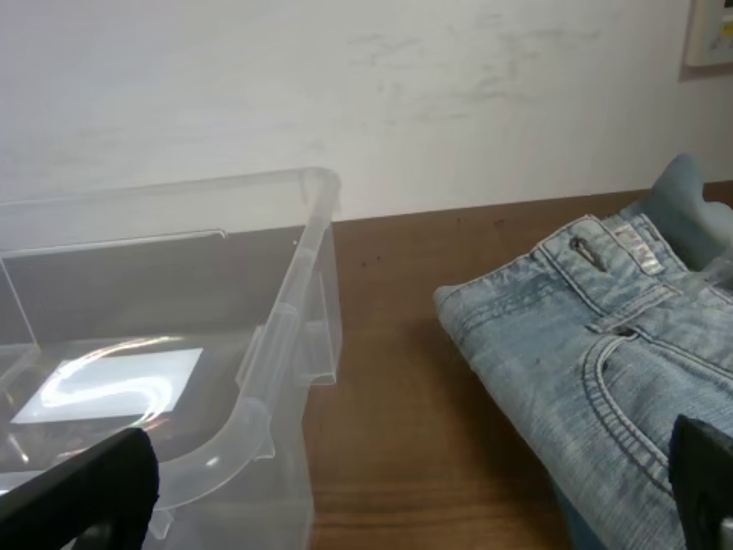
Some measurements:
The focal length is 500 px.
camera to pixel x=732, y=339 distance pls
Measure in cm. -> 21.1 cm or so.
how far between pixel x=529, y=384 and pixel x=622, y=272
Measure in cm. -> Approximately 9.2 cm.
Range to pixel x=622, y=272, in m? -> Pixel x=622, y=272 sits about 0.275 m away.
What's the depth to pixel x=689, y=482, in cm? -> About 8.2 cm from the camera.
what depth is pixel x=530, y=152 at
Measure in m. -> Approximately 0.579 m.
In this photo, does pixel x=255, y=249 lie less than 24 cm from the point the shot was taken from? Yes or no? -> No.
